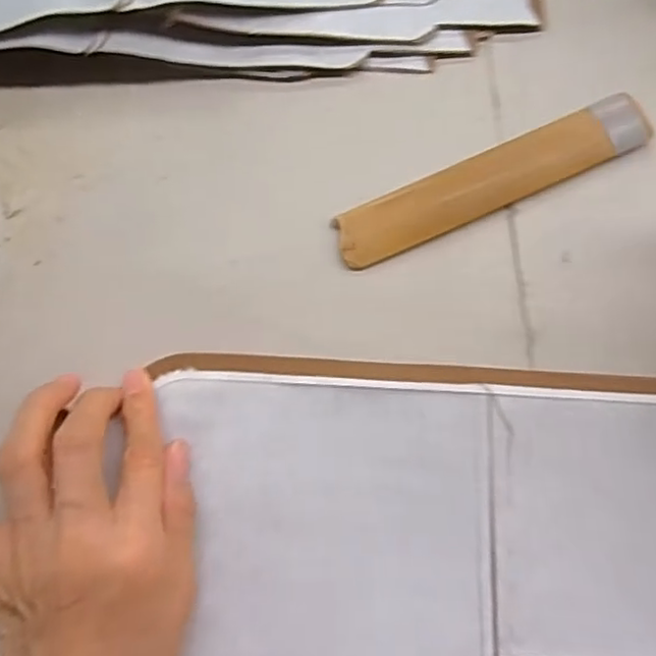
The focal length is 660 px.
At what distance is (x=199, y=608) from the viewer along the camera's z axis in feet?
1.012

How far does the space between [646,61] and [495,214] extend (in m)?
0.124

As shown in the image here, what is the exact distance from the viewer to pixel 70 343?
1.079ft

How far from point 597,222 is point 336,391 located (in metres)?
0.159

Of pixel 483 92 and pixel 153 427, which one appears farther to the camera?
pixel 483 92

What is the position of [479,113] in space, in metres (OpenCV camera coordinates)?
(0.082, -0.118, 0.344)

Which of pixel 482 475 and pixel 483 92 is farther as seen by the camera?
pixel 483 92

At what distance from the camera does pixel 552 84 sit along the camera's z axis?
34.6 centimetres

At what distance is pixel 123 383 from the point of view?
320mm

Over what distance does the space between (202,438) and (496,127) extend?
21.8cm

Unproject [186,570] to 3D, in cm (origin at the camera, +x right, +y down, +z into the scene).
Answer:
(-6.0, 10.0, 29.7)

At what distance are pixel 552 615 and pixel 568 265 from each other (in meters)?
0.160

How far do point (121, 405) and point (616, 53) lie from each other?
317 millimetres

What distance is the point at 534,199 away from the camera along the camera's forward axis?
33.5 cm

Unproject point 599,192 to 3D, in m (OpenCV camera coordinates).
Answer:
(0.141, -0.073, 0.336)

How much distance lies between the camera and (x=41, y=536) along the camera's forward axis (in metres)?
0.265

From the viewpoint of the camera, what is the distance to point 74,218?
1.104 ft

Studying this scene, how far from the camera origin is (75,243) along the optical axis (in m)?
0.335

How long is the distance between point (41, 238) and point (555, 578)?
0.292 m

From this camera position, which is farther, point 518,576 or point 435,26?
point 435,26

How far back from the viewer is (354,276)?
33.3cm
